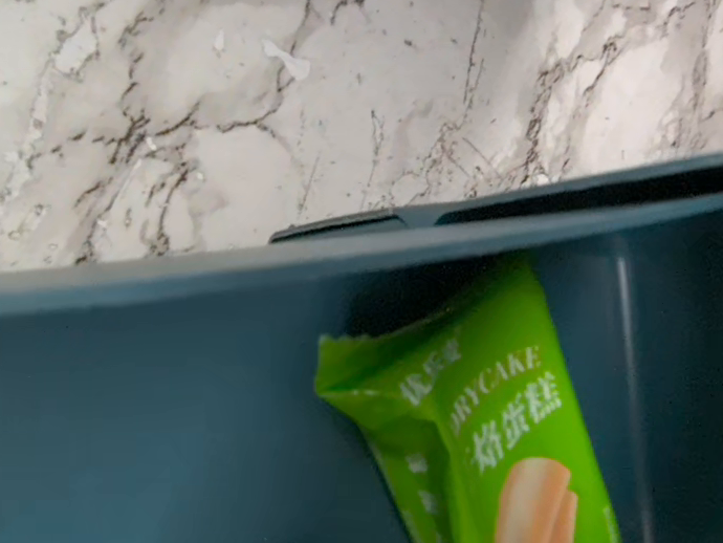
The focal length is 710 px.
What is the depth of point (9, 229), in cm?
16.9
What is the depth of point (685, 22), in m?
0.34
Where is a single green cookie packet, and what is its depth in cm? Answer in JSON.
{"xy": [499, 499], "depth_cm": 12.2}
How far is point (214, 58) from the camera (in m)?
0.20
